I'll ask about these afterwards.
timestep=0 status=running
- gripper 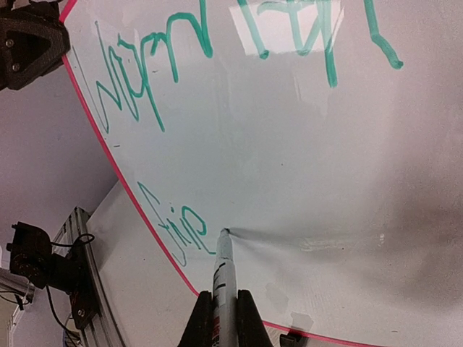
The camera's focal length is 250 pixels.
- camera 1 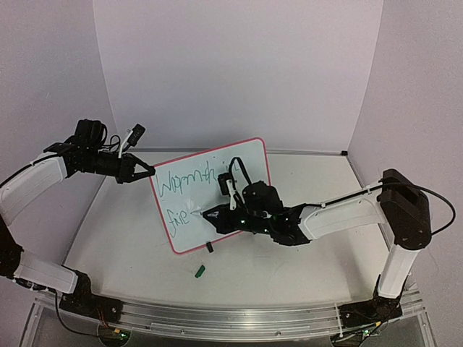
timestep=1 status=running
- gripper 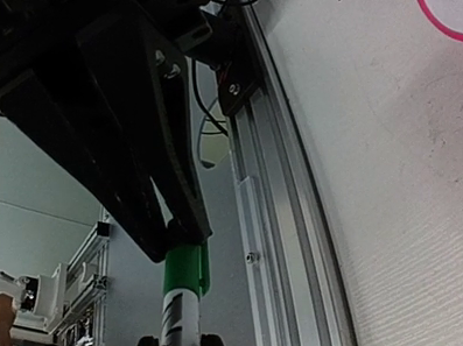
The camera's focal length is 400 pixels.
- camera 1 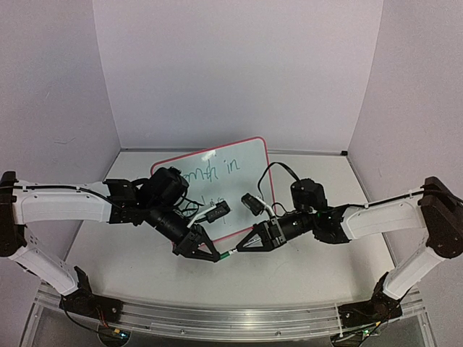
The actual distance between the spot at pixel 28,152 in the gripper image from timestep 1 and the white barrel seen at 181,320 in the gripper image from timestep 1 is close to 1.449 m.
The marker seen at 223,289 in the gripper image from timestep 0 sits 0.093 m from the camera.
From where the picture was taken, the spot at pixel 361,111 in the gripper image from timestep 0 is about 0.068 m away.
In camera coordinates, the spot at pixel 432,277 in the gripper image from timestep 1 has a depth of 0.221 m.
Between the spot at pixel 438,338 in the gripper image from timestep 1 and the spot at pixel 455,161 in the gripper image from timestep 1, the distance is 0.107 m.
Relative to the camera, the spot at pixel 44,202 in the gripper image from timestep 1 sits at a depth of 1.591 m.
